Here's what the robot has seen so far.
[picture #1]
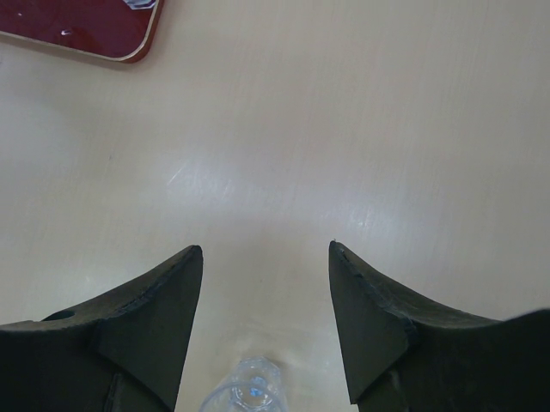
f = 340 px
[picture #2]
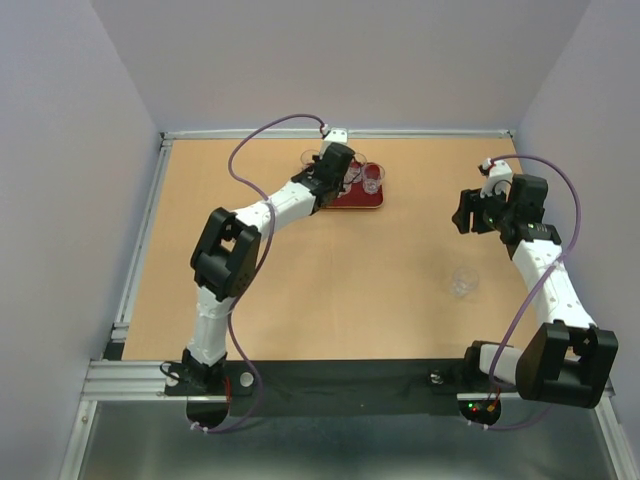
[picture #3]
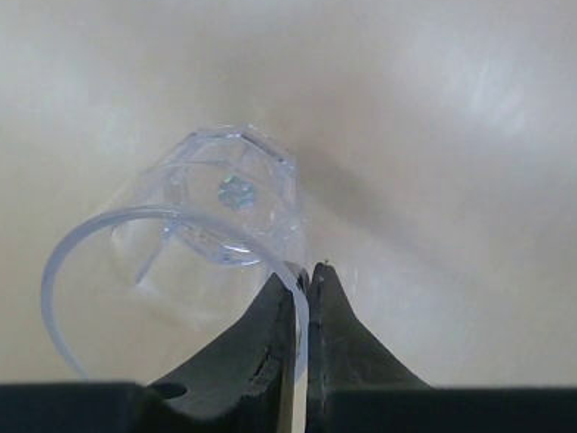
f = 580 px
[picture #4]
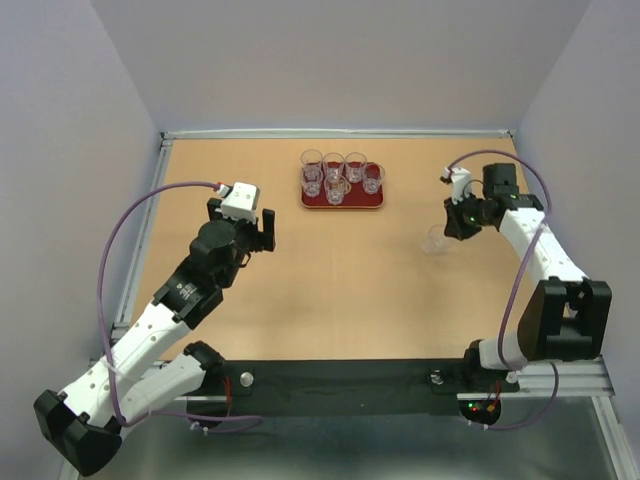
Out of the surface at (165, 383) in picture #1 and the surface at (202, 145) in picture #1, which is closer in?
surface at (165, 383) in picture #1
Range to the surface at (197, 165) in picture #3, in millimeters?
245
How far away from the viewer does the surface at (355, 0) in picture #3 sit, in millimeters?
229
